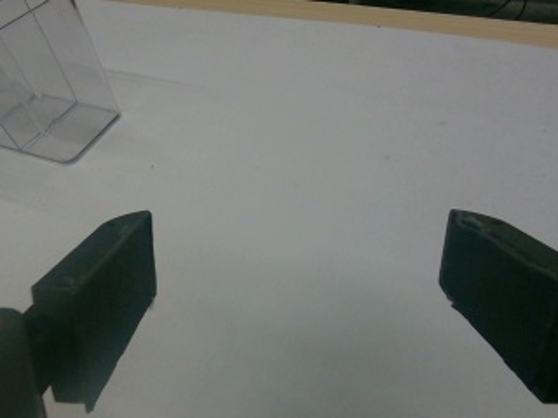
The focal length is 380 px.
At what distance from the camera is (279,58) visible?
1.023 feet

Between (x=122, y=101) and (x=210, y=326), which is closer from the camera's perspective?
(x=210, y=326)

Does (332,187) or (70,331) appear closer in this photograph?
(70,331)

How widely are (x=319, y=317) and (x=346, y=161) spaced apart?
0.336ft

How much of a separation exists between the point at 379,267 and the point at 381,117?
11.7 cm

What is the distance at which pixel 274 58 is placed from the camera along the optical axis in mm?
312

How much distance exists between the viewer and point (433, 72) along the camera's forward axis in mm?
290

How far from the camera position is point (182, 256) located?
19.2 cm

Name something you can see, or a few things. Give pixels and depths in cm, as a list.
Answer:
- box (6,79): 18.8 cm

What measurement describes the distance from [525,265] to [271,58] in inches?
11.01

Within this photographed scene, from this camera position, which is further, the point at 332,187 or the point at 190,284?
the point at 332,187

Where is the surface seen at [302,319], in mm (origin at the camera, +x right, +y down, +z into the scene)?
(10, 49, 169)

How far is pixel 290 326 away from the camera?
167 mm

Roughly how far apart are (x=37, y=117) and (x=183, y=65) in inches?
5.34

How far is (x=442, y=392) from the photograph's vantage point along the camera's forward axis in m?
0.15

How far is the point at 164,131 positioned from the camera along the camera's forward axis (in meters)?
0.26

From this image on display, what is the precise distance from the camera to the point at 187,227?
204 mm

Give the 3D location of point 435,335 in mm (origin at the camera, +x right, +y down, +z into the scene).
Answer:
(66, 54, 163)
